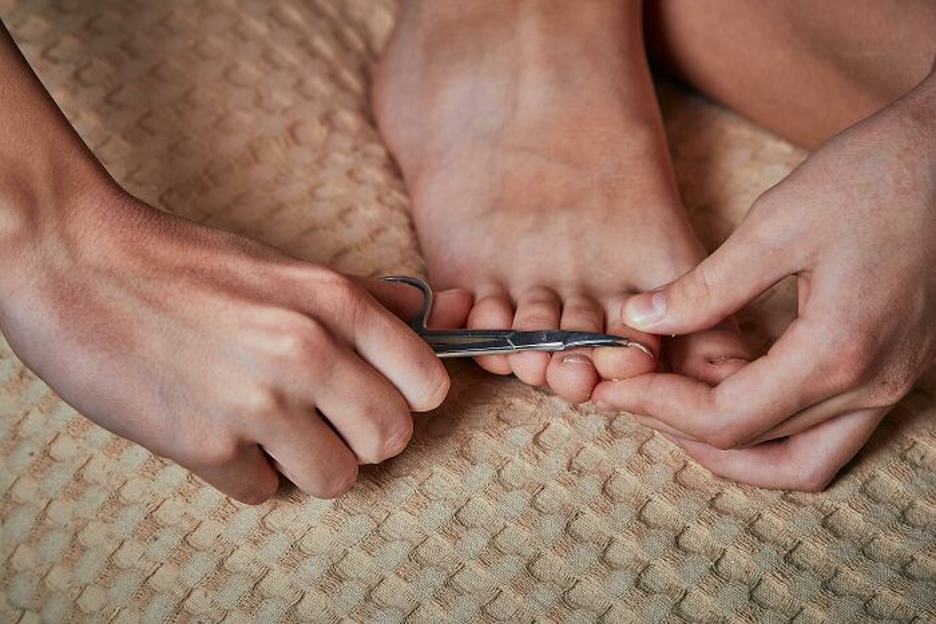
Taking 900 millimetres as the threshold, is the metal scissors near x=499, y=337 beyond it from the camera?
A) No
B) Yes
A
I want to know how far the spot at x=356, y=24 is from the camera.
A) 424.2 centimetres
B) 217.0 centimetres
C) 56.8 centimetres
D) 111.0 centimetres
C
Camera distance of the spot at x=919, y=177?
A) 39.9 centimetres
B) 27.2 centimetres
A
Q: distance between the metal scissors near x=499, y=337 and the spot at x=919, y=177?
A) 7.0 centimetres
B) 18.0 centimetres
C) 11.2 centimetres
C
